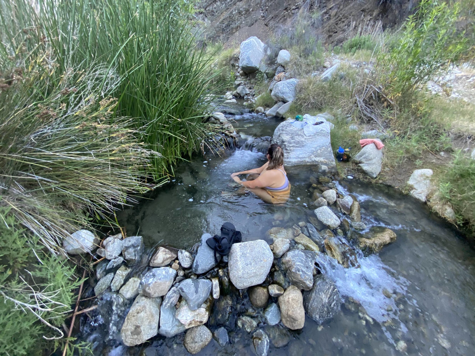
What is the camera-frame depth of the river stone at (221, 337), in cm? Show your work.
Edges: (215, 330), (226, 344)
True span across the line of sight ≈ 16.5 cm
Span in the image = √((226 - 215)² + (344 - 330)²) = 18 px
Focal length ≈ 230 px
Depth = focal length × true span / span in the image = 230 × 16.5 / 18 = 210.8 cm
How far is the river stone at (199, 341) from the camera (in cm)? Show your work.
Edges: (185, 348), (208, 328)
True span across the line of sight ≈ 26.6 cm
Span in the image = √((208 - 185)² + (348 - 328)²) = 30 px
Depth = focal length × true span / span in the image = 230 × 26.6 / 30 = 203.9 cm
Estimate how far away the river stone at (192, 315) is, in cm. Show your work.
Edges: (175, 312), (209, 312)
True span across the line of sight ≈ 31.6 cm
Span in the image = 209 - 175 = 34 px
Depth = focal length × true span / span in the image = 230 × 31.6 / 34 = 213.8 cm
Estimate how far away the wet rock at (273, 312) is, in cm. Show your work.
Edges: (272, 303), (272, 325)
True span across the line of sight ≈ 22.1 cm
Span in the image = 325 - 303 = 22 px
Depth = focal length × true span / span in the image = 230 × 22.1 / 22 = 231.0 cm
